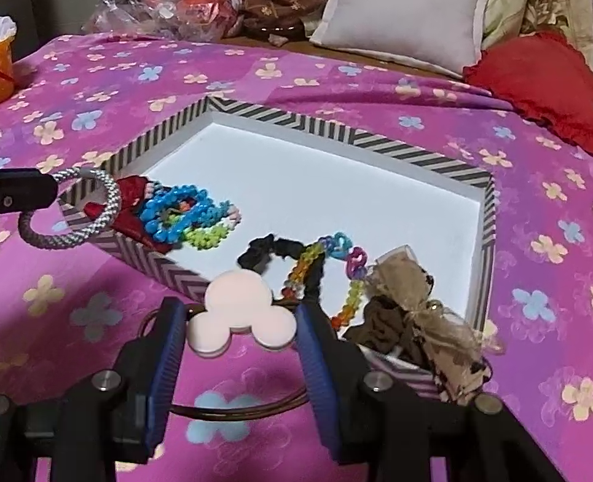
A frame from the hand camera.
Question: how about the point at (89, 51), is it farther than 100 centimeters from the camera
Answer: no

